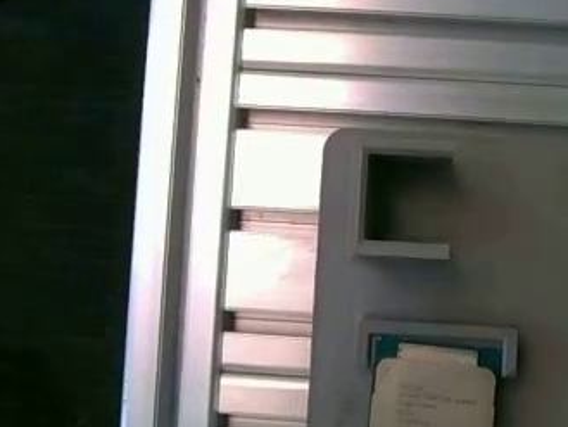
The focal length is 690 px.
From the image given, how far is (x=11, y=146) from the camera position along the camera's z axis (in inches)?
47.26

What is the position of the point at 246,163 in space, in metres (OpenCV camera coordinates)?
(-0.014, -0.020, 0.274)

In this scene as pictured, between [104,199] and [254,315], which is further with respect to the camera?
[104,199]

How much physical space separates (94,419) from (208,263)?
0.96 m

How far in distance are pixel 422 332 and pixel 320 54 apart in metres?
0.12

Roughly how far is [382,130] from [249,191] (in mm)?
57

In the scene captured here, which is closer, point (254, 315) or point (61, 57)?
point (254, 315)

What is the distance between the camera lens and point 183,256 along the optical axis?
27.9 cm

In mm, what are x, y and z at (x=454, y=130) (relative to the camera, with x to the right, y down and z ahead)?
(67, -32, 261)

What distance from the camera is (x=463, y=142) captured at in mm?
255

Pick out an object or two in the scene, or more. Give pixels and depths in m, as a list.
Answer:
- cpu (432, 419): 0.236 m

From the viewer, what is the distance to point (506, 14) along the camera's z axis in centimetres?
25.8

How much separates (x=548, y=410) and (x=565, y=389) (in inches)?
0.40

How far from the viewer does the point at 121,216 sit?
45.38 inches

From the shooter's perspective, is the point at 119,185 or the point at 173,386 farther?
the point at 119,185

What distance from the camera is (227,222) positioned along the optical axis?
276 mm

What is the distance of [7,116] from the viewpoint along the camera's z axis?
120.4cm

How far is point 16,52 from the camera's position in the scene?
1205 mm
